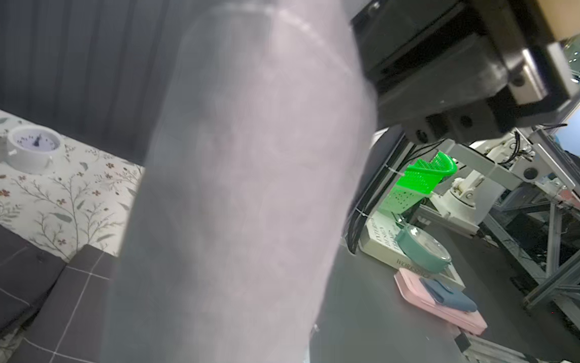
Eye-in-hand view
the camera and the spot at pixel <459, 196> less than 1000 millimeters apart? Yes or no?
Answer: No.
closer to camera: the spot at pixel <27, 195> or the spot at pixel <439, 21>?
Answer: The spot at pixel <439, 21>.
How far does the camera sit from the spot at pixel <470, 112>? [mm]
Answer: 166 millimeters.
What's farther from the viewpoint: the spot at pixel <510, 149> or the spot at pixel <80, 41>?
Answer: The spot at pixel <510, 149>.
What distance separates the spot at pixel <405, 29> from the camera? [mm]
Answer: 125 millimeters.
